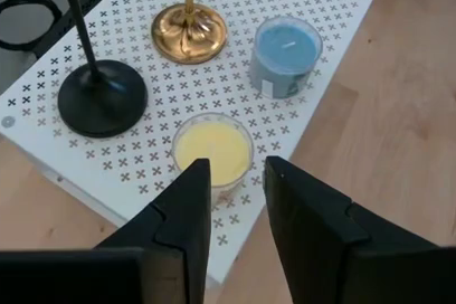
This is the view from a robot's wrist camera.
Q: fingertips to the black holder located at column 102, row 92, forward component along the gripper's axis only?
A: around 15.4 centimetres
Q: Gripper needs to go left or right to reach the brass candlestick located at column 189, row 29?
A: left
Q: How far ahead along the tool axis is the yellow candle located at column 211, row 141 from the TCP?
A: around 11.3 centimetres
Q: how far is the yellow candle located at column 211, row 141 off the gripper centerline, left or right?
A: left by 0.4 centimetres
Q: How far to the side of the end effector does the black holder located at column 102, row 92 lie?
A: left by 8.2 centimetres
Q: How much further along its pointing direction must the tool tip go to reach the level of the brass candlestick located at column 189, row 29?
A: around 21.5 centimetres
